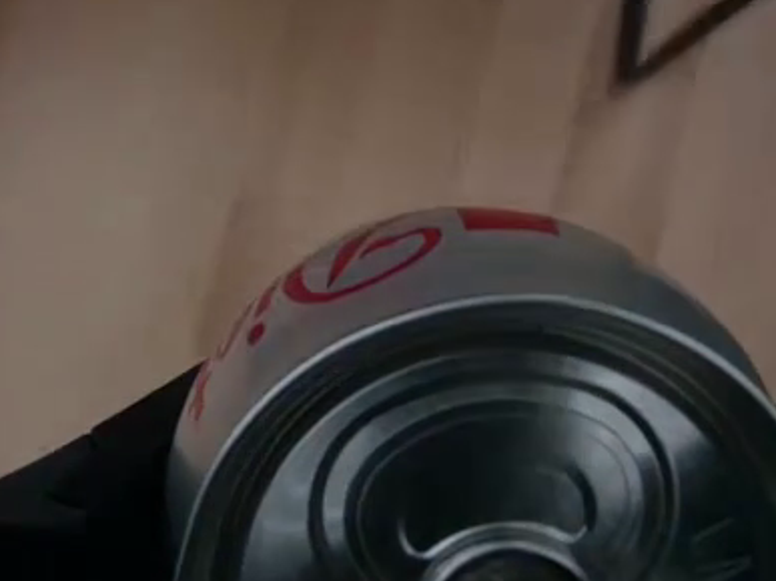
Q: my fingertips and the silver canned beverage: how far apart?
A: 0.043 m
